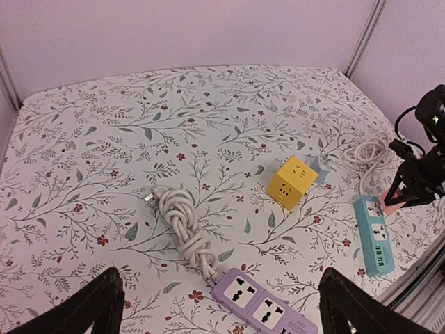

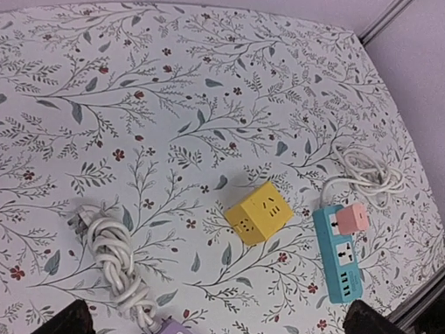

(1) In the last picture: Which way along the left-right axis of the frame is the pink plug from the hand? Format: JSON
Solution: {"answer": "right"}
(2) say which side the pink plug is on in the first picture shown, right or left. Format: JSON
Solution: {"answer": "right"}
